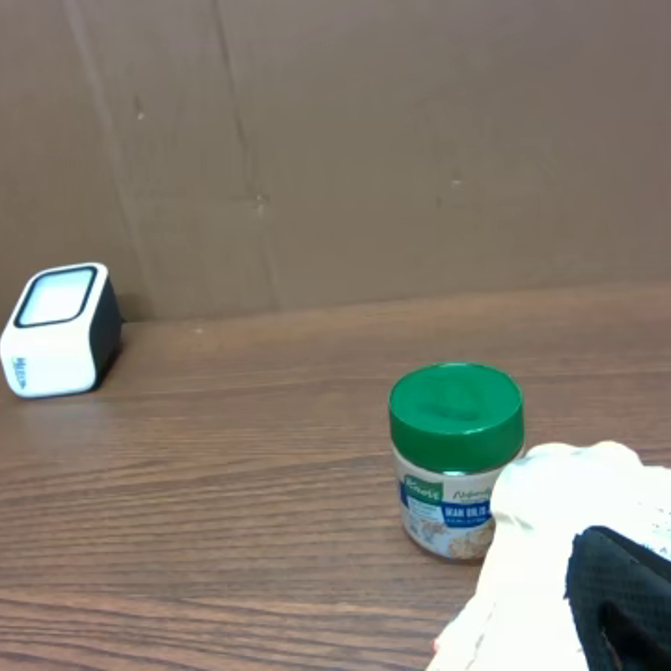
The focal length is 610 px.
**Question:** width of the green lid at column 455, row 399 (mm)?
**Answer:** 62 millimeters

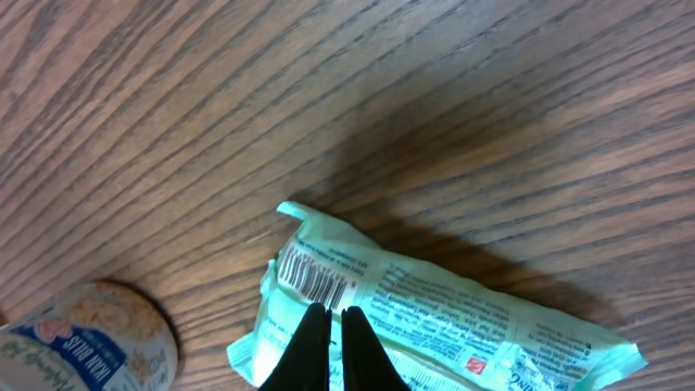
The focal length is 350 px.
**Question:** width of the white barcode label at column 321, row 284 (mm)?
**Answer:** 13 millimeters

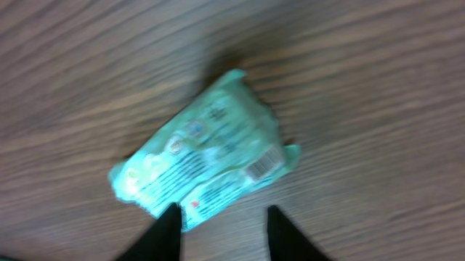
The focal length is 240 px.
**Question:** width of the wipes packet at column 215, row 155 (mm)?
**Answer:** 64 millimeters

